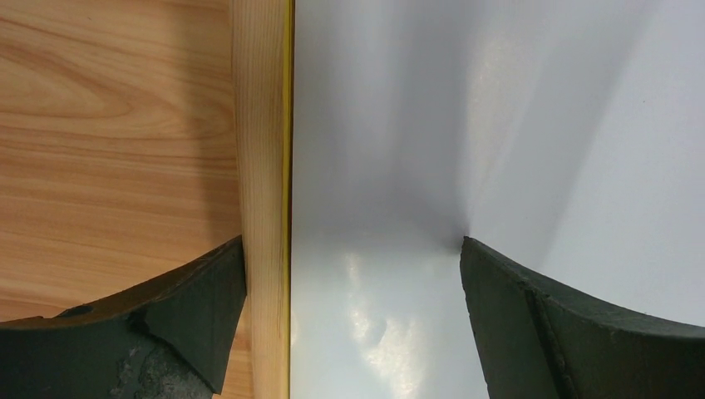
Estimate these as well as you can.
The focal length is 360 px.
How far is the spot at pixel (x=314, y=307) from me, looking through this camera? About 171 millimetres.
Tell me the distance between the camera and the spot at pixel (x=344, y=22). About 113 millimetres.
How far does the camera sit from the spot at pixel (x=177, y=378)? About 87 millimetres.
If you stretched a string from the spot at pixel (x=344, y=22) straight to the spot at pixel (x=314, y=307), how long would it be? About 123 millimetres.
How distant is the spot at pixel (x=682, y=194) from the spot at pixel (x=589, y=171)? About 40 millimetres.
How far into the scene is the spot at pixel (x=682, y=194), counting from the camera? About 138 millimetres.
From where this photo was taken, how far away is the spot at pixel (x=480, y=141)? About 131 millimetres.
